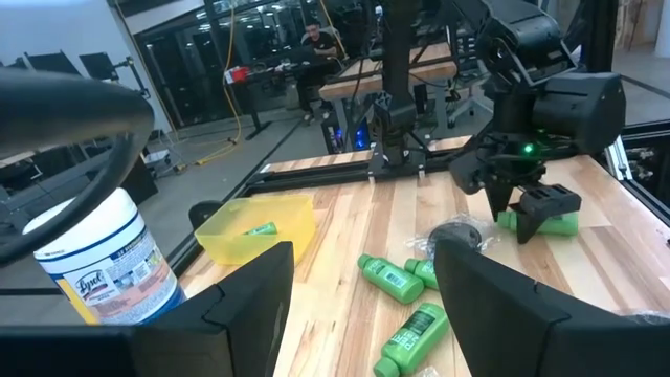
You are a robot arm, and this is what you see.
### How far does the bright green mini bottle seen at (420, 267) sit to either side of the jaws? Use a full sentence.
To line the gripper up with the bright green mini bottle seen at (420, 267), it needs to move 3.8 inches to the right.

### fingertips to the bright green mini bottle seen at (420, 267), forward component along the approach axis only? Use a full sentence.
The bright green mini bottle seen at (420, 267) lies ahead of the gripper tips, along the gripper axis, by 11.1 inches.

